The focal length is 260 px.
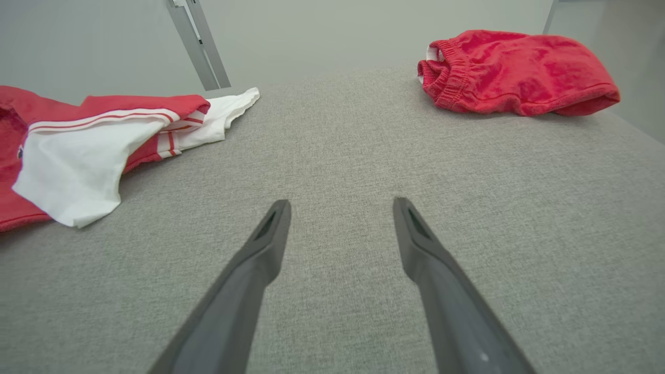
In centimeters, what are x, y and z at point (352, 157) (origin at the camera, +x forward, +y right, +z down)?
(23.3, 1.7, -2.8)

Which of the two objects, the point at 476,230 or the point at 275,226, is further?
the point at 476,230

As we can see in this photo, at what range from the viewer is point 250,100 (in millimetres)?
326

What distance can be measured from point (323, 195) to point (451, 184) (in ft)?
0.327

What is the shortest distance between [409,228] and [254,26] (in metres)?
0.751

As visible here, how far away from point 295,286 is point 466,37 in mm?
329

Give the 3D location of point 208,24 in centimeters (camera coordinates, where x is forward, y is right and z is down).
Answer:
(64.1, -31.9, -41.7)

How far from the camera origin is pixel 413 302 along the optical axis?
0.149m

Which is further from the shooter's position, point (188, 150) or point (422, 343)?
point (188, 150)

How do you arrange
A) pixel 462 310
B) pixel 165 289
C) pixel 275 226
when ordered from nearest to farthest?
pixel 462 310 → pixel 275 226 → pixel 165 289

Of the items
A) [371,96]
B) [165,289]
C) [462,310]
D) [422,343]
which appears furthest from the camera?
[371,96]

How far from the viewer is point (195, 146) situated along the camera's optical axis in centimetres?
27.0

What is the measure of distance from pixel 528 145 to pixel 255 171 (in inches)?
9.61

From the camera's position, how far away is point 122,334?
0.151 m

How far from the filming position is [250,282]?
7.3 cm

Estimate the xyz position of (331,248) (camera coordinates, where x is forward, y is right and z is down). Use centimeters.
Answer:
(17.4, -0.1, 4.1)

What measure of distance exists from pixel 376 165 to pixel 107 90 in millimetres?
863

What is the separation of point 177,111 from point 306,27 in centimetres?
56.3

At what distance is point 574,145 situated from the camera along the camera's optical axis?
0.731 ft

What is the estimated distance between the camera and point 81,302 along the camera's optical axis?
16.5 centimetres

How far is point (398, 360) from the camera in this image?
134 millimetres

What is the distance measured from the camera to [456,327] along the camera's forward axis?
6.2 centimetres

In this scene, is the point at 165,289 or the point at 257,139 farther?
the point at 257,139
